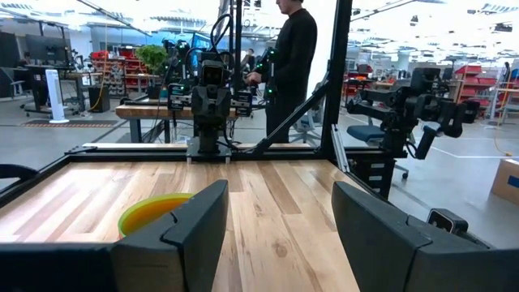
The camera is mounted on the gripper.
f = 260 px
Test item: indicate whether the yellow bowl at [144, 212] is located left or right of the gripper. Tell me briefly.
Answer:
Left, as far as I can tell.
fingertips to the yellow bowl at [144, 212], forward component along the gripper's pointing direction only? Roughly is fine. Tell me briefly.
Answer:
Around 18 centimeters to go.
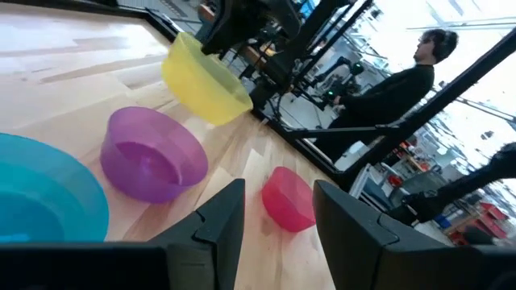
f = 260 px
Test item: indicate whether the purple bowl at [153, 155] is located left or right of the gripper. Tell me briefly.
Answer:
Left, as far as I can tell.
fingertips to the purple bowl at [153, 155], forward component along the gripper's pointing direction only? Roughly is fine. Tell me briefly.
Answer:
Around 21 centimeters to go.
